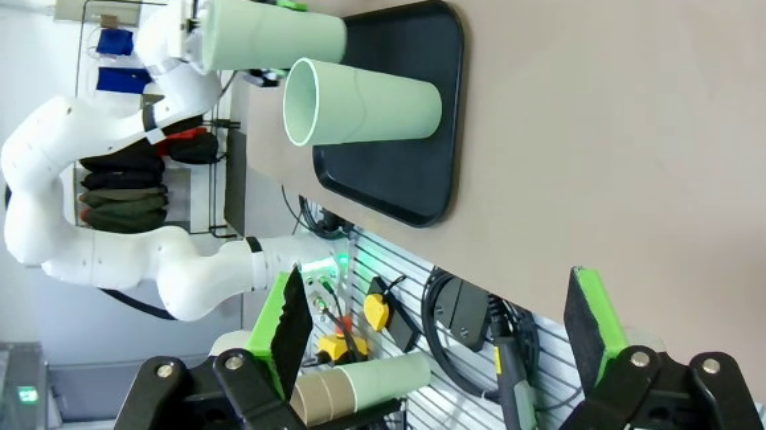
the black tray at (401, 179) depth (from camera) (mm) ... 599
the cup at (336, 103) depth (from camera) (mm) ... 442
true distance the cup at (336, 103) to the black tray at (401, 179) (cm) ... 18.4
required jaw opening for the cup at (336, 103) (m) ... 0.071
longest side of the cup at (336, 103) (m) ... 0.173
